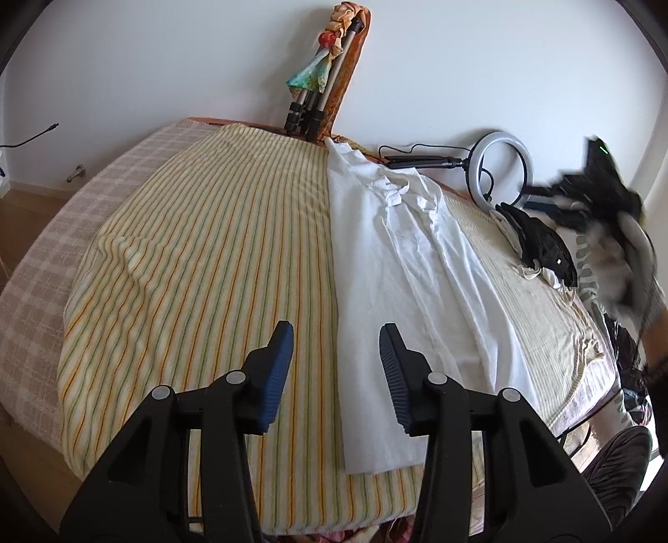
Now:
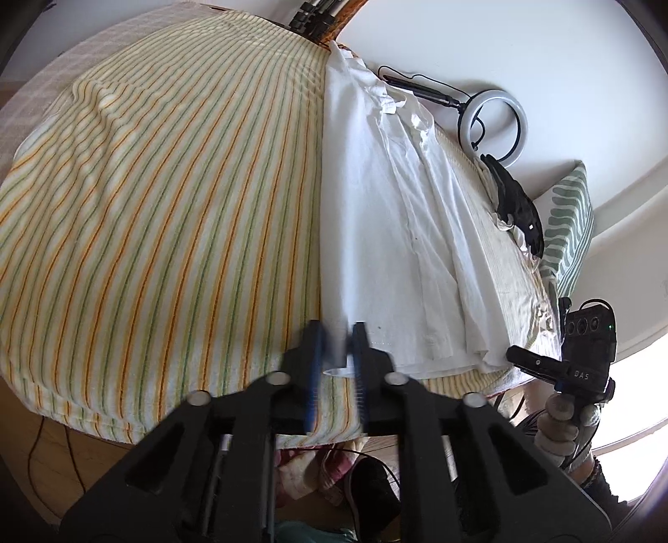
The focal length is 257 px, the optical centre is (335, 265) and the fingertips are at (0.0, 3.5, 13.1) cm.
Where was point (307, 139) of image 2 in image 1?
[319, 272]
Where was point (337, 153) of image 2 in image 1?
[348, 278]
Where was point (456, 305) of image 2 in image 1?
[479, 383]
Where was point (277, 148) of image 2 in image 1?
[293, 291]
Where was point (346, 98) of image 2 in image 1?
[350, 206]
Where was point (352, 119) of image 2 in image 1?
[359, 230]
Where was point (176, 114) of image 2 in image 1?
[199, 271]
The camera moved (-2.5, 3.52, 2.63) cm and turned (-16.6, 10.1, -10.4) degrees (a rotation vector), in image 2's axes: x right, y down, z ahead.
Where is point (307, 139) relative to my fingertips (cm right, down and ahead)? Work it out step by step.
In image 1: (319, 272)
Lens distortion: too large to triangulate
Depth ≈ 18.4 cm
Right of the camera ≈ -2.2 cm
Down from the camera ≈ -9.9 cm
From the fingertips = (right, down, depth) − fingertips = (-2.2, -9.9, 18.4) − (0.0, 3.5, 13.1) = (-2.2, -13.4, 5.3) cm
If I closed now, would that point be between the fingertips? no
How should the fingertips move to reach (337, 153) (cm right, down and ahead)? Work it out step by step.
In image 1: (348, 278)
Lens distortion: too large to triangulate
Depth ≈ 17.8 cm
Right of the camera ≈ 0.2 cm
Down from the camera ≈ -8.3 cm
From the fingertips = (right, down, depth) − fingertips = (0.2, -8.3, 17.8) − (0.0, 3.5, 13.1) = (0.2, -11.8, 4.7) cm
If I closed now, would that point be between the fingertips? no
